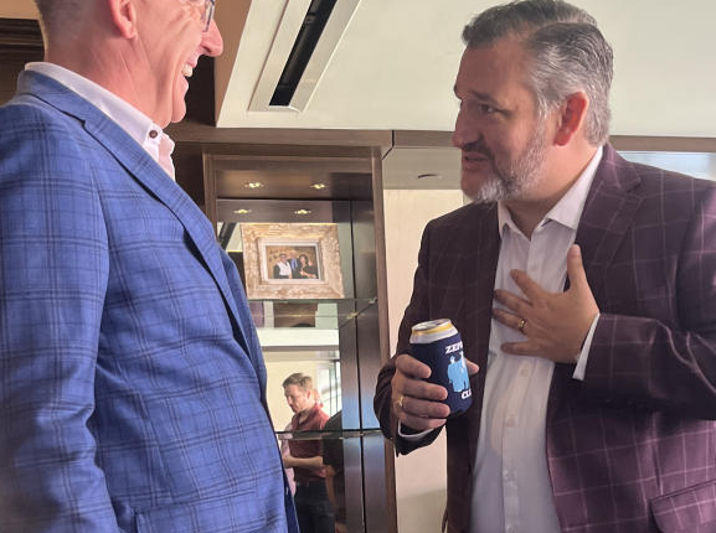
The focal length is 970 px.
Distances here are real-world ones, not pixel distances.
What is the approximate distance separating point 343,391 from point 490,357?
2.21m

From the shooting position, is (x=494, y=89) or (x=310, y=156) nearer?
(x=494, y=89)

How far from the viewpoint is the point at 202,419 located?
92 centimetres

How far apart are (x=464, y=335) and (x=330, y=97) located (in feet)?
6.44

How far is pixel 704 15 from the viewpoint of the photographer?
2705 millimetres

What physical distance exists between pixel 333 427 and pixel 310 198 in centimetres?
85

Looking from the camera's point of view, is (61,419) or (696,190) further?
(696,190)

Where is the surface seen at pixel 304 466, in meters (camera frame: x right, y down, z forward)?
(-0.19, 0.72, 3.48)

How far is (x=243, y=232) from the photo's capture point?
3492 millimetres

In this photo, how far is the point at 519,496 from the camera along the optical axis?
4.14ft

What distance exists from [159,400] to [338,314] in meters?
2.68

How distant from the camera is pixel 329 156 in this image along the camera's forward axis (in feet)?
11.6

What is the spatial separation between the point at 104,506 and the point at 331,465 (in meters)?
2.71

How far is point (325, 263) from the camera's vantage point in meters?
3.56

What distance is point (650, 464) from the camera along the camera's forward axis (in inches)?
47.6

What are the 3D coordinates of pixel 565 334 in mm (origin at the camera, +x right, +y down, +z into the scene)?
(263, 86, 1216)

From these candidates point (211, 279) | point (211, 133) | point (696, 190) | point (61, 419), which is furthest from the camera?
point (211, 133)

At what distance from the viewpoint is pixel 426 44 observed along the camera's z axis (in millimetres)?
2834

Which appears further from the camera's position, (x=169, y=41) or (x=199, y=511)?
(x=169, y=41)

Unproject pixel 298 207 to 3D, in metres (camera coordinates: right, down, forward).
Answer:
(-0.22, -0.22, 3.63)

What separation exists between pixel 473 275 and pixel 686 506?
17.8 inches

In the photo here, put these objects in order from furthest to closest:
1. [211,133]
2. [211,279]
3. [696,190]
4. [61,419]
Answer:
[211,133]
[696,190]
[211,279]
[61,419]

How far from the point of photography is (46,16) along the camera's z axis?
1.08 meters
